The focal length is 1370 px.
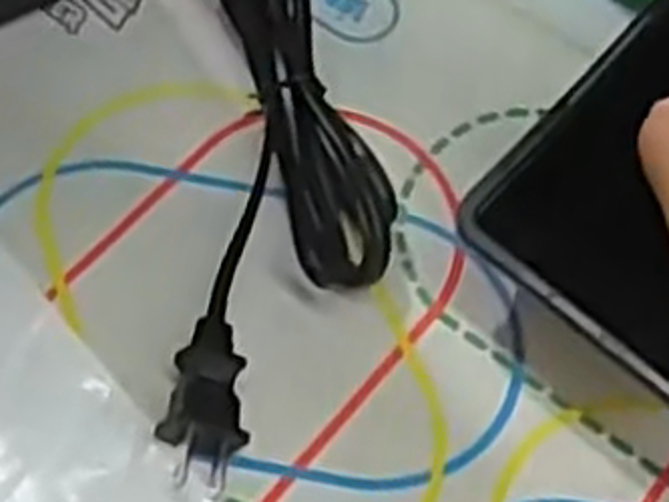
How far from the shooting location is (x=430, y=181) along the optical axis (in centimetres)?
48.6

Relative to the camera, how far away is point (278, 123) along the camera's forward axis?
467mm

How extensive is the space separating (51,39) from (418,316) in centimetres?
17.4

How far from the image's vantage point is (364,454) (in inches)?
17.02

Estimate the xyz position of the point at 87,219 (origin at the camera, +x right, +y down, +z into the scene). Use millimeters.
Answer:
(-85, -11, 464)

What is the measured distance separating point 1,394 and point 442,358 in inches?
5.59

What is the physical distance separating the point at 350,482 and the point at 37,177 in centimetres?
15.2

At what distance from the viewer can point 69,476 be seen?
0.416m

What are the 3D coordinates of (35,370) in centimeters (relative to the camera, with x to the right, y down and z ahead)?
(-9.6, 3.8, 43.5)

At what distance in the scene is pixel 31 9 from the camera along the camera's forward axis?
50.6 cm

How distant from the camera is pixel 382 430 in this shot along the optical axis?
0.436 m

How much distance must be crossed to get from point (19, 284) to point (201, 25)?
12.5 cm

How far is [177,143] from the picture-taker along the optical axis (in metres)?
0.482

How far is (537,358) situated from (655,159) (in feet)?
0.282

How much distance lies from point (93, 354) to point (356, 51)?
0.511 ft

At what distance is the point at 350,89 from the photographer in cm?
50.2

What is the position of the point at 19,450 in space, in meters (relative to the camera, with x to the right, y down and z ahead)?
(-0.097, 0.061, 0.420)

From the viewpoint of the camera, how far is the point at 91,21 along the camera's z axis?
20.08 inches

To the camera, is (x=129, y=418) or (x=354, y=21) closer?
(x=129, y=418)

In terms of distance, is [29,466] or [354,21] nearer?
[29,466]
